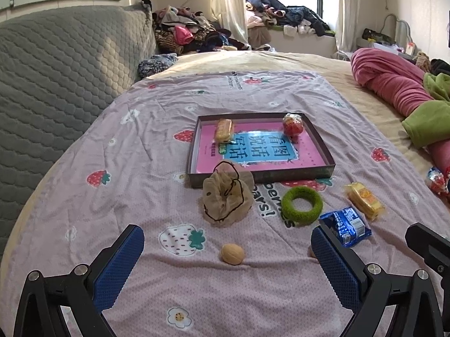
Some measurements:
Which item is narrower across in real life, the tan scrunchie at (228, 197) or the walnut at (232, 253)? walnut
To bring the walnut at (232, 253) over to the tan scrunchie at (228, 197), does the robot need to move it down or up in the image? up
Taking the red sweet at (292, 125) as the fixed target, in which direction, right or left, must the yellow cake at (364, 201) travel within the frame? left
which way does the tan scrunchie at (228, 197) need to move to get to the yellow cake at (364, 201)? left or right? right
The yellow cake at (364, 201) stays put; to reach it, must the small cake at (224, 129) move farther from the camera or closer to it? closer
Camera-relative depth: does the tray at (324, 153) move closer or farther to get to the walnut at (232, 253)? closer
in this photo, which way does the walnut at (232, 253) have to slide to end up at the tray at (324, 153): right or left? right
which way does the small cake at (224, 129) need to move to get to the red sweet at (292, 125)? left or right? right
